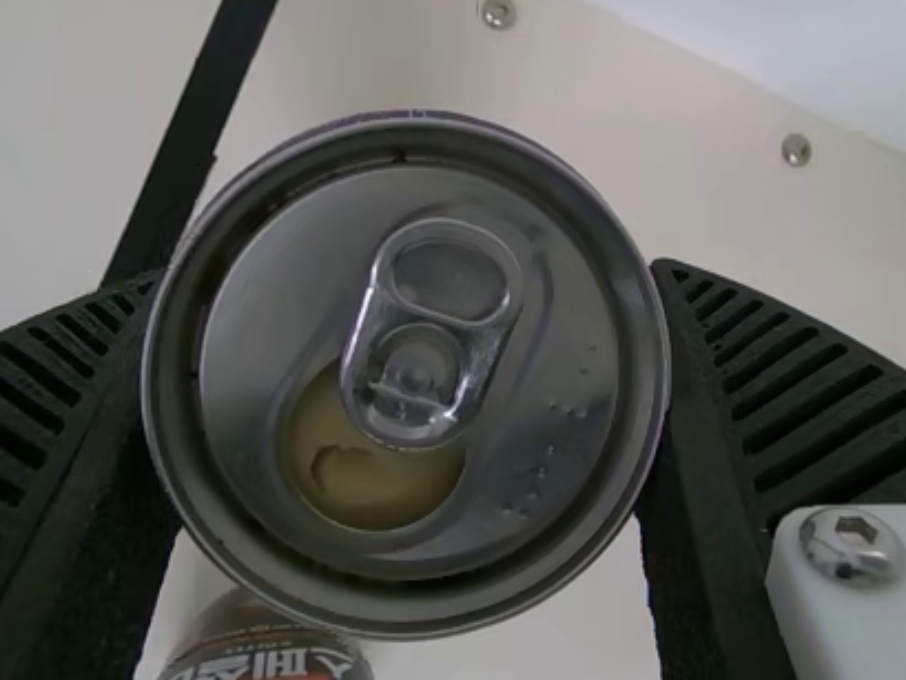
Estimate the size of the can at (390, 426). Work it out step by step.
Physical span: about 5.4 cm
Edges: (336, 627), (475, 120)
Span in the image = sqrt((475 - 336)^2 + (627 - 120)^2) = 526 px
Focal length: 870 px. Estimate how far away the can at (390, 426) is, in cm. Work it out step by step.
Distance = focal length * physical span / span in the image = 870 * 5.4 / 526 = 8.9 cm
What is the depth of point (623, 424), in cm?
9.2
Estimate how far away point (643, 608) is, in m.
0.34
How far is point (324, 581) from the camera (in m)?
0.09
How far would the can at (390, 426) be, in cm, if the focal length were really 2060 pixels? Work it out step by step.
Distance = focal length * physical span / span in the image = 2060 * 5.4 / 526 = 21.1 cm
